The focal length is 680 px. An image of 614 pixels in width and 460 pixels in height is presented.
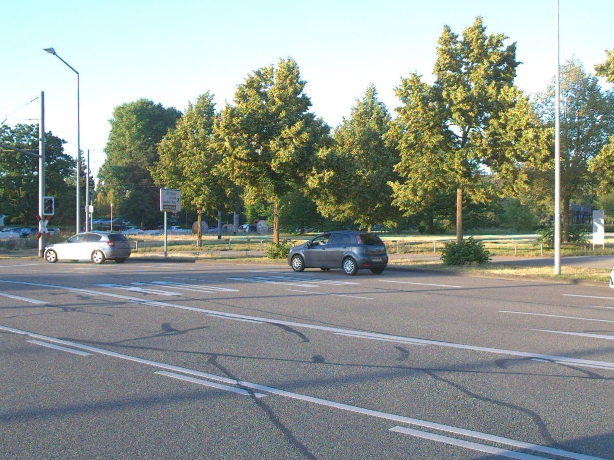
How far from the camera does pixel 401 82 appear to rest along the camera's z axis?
82.4 feet

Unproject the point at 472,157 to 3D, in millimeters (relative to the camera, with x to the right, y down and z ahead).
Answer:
(6220, -2614, 25386)

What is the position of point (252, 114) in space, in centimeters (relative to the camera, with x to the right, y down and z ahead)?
(-258, -521, 3219)

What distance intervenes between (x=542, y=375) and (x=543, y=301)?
26.7 feet

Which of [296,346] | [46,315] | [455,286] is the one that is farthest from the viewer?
[455,286]

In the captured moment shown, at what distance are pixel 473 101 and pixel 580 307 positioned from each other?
12413mm

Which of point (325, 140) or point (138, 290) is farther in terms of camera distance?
point (325, 140)

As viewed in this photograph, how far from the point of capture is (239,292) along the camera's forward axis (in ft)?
54.0

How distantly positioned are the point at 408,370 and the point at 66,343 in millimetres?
4508

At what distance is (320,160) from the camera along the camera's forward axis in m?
31.9

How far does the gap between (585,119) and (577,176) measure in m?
2.67

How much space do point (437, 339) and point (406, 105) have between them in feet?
56.5

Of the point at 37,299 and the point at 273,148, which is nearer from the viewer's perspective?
the point at 37,299

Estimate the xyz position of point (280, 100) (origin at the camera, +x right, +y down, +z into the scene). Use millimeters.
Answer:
(-1260, -5879, 32374)

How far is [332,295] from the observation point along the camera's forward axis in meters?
15.7

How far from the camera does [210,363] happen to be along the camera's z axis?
25.5ft

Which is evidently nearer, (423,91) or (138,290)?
(138,290)

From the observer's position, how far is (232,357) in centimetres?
807

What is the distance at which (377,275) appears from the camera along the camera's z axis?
2290 cm

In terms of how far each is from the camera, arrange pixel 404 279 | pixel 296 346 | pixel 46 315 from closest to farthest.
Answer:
1. pixel 296 346
2. pixel 46 315
3. pixel 404 279

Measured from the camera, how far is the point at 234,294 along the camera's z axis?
624 inches

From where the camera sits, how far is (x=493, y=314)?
40.6 ft

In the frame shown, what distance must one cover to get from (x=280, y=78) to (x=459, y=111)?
11.2 meters
